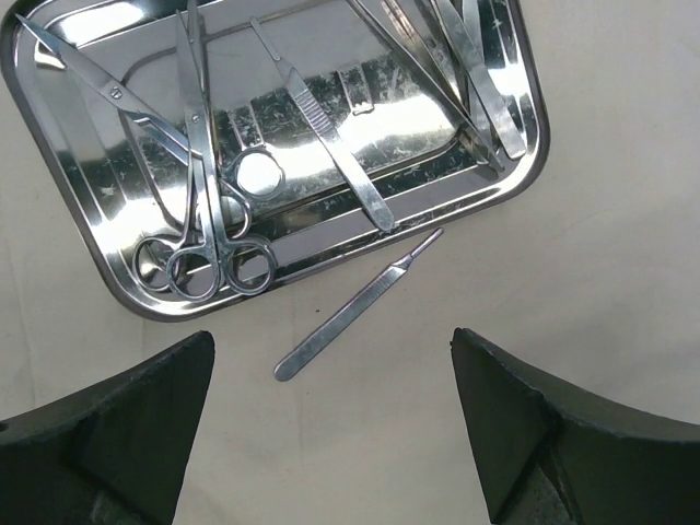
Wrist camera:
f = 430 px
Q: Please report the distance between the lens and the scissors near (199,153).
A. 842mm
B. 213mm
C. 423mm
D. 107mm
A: B
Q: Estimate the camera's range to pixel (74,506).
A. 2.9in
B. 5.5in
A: A
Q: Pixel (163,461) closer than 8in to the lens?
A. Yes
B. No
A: A
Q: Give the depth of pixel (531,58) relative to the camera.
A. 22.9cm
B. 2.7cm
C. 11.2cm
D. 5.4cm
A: A
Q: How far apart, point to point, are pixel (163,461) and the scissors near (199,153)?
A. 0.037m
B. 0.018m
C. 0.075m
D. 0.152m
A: D
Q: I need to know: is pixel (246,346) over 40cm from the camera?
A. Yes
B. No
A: B
